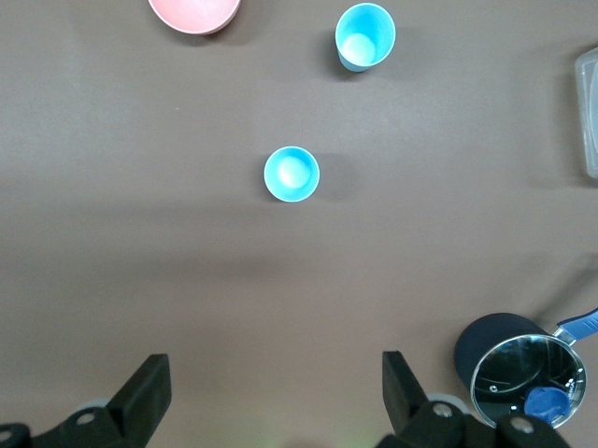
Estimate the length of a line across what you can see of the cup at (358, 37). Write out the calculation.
Real size ≈ 8.7 cm
Edge pixels: (337, 43), (395, 29)
Size in pixels = √((395 − 337)² + (43 − 29)²) = 60 px
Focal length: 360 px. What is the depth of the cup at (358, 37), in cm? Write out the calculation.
Depth = focal length × real size / size in pixels = 360 × 8.7 / 60 = 52.2 cm
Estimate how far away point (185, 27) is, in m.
0.52
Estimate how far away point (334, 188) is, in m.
0.58
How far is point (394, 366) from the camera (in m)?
0.13
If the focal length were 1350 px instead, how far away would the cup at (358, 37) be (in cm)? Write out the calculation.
Depth = focal length × real size / size in pixels = 1350 × 8.7 / 60 = 195.7 cm
